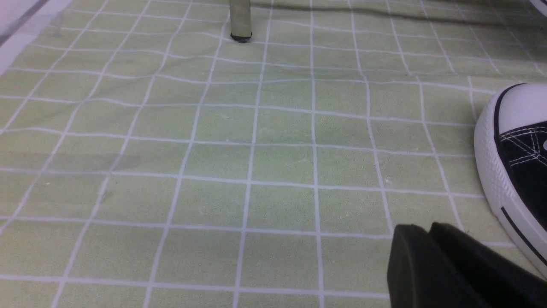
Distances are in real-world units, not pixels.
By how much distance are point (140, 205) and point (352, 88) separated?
0.214 metres

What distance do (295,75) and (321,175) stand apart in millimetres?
127

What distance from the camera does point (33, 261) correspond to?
224 millimetres

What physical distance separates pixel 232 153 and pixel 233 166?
0.013 m

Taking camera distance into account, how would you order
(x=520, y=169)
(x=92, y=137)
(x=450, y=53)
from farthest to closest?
(x=450, y=53), (x=92, y=137), (x=520, y=169)

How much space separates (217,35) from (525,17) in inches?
15.14

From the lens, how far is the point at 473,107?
13.77 inches

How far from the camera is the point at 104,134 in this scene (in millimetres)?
300

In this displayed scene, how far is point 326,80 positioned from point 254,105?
78 mm

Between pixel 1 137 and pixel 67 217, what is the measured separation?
0.103 metres

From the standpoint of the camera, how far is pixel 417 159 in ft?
0.990

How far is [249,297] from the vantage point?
8.57 inches

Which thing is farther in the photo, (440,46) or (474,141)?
(440,46)

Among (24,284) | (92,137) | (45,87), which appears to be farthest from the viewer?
(45,87)

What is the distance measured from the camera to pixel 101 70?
0.358m

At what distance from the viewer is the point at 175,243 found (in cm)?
23.8

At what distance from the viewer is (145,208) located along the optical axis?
25.4 cm

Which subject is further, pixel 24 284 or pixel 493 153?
pixel 493 153

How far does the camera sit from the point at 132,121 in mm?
311

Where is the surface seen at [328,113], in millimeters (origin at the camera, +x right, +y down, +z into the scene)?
(46, -39, 333)

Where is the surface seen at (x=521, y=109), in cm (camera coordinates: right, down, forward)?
(18.1, -3.6, 28.5)

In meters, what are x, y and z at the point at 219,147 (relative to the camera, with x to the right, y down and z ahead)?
(-0.044, -0.008, 0.297)
